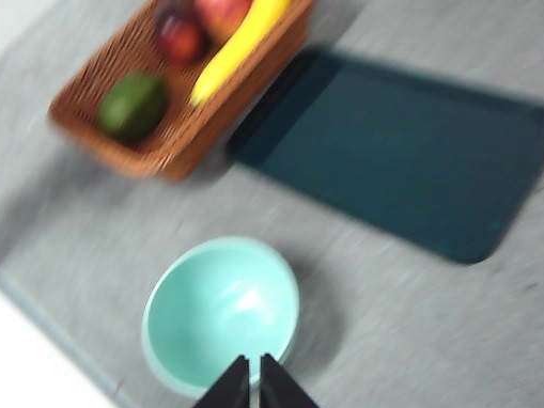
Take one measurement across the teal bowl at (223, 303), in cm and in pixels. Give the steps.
True size ≈ 12.1 cm
Edge pixels: (143, 331), (298, 297)
Apparent size = √((298 − 143)² + (331 − 297)²) = 159 px
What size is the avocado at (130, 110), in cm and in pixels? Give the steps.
True size ≈ 8.1 cm
Edge pixels: (111, 135), (157, 77)
Apparent size = √((157 − 111)² + (135 − 77)²) = 74 px
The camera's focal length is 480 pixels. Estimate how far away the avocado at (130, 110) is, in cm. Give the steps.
Distance from the camera = focal length × true size ÷ apparent size = 480 × 8.1 ÷ 74 = 52.5 cm
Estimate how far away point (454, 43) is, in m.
0.461
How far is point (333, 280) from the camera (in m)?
0.393
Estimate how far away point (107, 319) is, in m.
0.448
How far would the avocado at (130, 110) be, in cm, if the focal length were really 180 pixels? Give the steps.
Distance from the camera = focal length × true size ÷ apparent size = 180 × 8.1 ÷ 74 = 19.7 cm
